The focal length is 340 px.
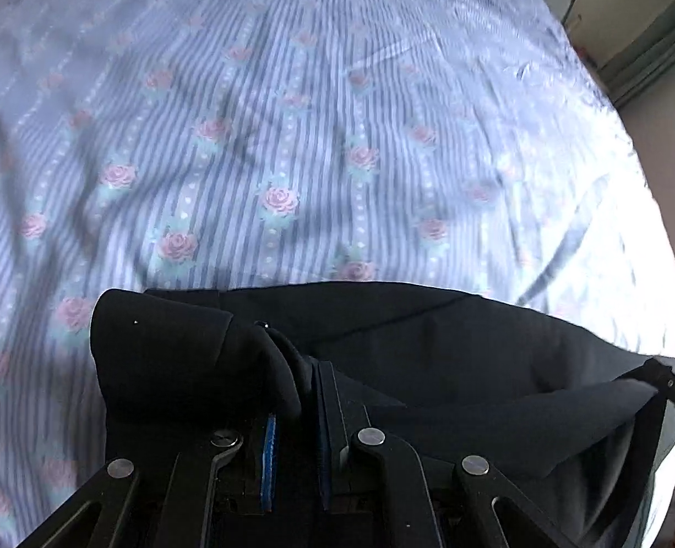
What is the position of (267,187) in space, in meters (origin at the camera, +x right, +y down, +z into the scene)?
(-0.038, -0.049, 0.183)

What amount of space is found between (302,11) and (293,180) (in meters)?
0.21

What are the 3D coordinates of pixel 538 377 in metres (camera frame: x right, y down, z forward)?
(0.147, 0.071, 0.206)

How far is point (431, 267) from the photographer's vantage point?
0.665ft

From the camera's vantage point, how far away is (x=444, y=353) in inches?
7.12

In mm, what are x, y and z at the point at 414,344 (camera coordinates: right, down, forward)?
(42, 37, 176)

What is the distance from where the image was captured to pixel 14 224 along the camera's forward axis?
0.12m

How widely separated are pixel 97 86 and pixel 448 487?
11.14 inches

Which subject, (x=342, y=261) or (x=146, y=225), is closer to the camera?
(x=146, y=225)

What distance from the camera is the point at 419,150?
0.24 metres

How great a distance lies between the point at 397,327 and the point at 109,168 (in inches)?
7.24

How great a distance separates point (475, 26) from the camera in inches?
15.85

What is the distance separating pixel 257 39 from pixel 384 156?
14.6 centimetres

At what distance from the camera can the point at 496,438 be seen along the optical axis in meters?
0.16

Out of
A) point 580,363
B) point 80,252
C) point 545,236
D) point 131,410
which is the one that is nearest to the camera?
point 131,410

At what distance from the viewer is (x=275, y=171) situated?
188 millimetres

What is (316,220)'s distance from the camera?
0.19m

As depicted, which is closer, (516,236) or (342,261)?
(342,261)

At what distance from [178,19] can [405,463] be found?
33.5 centimetres

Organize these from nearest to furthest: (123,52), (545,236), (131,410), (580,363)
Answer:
(131,410) → (123,52) → (580,363) → (545,236)

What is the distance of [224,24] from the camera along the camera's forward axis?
22.1 centimetres

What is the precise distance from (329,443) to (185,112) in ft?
0.66

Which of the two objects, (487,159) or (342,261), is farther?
(487,159)
